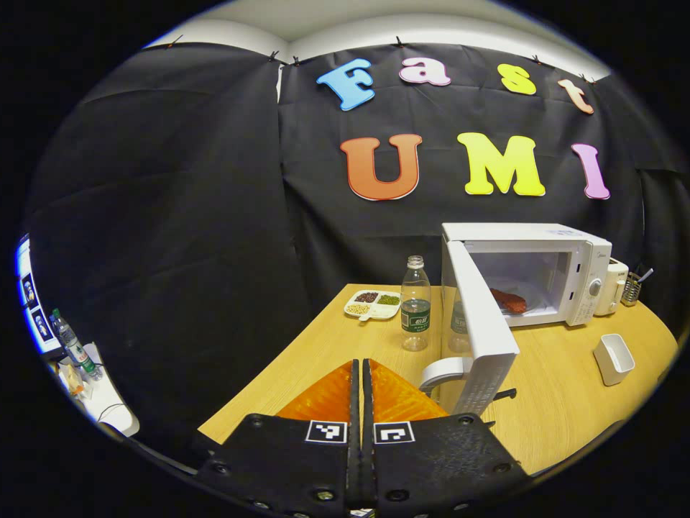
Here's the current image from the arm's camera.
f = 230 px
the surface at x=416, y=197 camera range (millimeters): 756
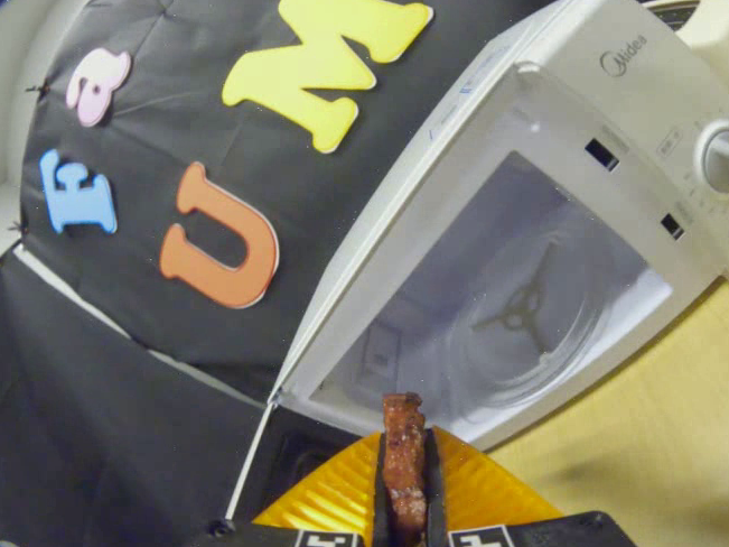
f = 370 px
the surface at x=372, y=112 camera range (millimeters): 572
